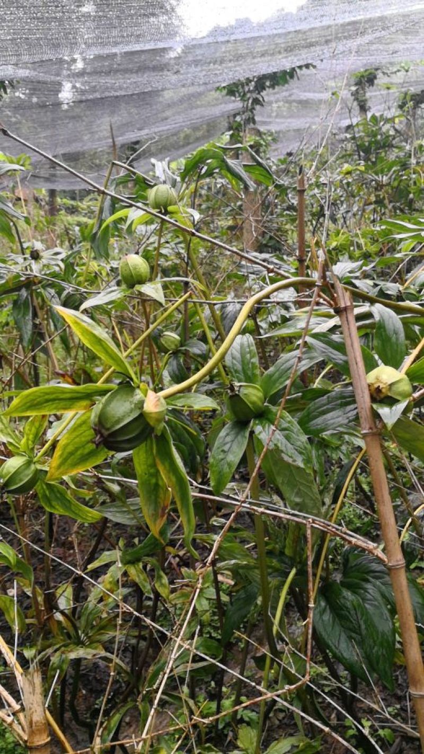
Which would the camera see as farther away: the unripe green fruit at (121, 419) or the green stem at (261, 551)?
The green stem is the farther one.
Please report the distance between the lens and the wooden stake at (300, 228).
It's about 0.954m away.
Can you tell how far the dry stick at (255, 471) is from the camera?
Maybe 0.611m.
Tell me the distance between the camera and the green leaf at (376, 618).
Around 0.762m.
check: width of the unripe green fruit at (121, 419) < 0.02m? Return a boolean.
False
